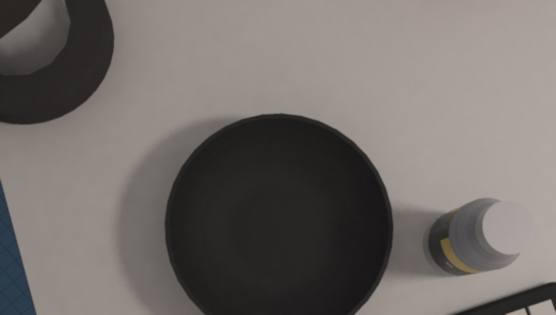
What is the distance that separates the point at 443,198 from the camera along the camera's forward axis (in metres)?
0.56

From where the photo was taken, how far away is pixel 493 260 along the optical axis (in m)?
0.46

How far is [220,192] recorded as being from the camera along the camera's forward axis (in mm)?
536

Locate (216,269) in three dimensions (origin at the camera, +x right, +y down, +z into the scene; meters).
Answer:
(-0.041, 0.074, 0.524)

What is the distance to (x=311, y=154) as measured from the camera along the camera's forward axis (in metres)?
0.54

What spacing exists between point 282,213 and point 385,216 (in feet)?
0.23

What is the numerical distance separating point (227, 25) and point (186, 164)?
11.8 cm

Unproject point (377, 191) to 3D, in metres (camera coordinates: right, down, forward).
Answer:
(0.065, 0.022, 0.517)

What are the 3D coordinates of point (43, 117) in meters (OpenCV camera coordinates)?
(-0.156, -0.027, 0.530)

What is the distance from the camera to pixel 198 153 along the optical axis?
510 mm

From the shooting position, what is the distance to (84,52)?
52.1cm

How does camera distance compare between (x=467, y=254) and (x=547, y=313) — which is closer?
(x=467, y=254)

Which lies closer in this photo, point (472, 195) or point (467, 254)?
point (467, 254)

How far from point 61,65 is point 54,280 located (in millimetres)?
141

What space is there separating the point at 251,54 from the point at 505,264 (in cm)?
22.6

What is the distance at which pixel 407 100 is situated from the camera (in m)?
0.57

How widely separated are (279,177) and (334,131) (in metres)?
0.05

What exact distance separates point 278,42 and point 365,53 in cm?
6.3

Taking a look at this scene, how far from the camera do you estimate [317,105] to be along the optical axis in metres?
0.56

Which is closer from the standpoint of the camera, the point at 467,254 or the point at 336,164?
the point at 467,254

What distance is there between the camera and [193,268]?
1.681 feet
